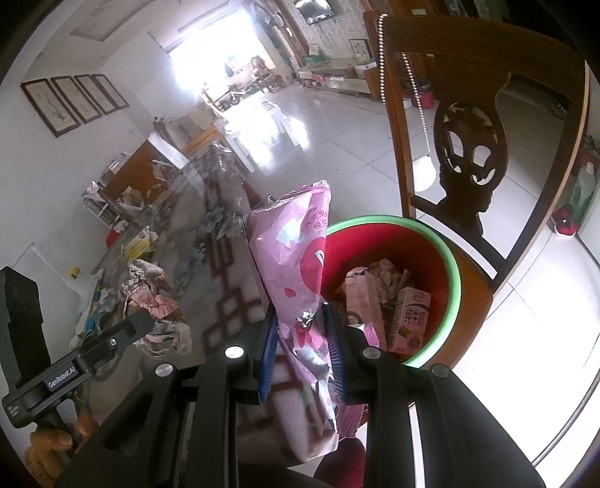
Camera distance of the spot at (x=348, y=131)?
180 centimeters
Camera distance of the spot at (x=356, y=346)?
8 centimeters
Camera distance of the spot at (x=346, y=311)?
38 centimeters
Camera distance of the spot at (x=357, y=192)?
134 centimeters
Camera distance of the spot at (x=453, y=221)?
45 centimeters
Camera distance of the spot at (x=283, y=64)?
361 centimeters
